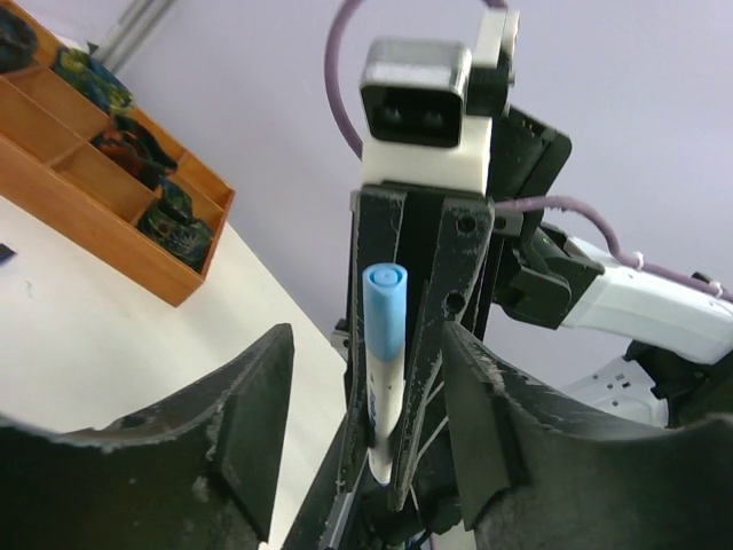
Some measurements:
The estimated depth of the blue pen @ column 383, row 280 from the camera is 12.4 centimetres.
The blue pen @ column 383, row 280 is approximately 1.2 centimetres in width.
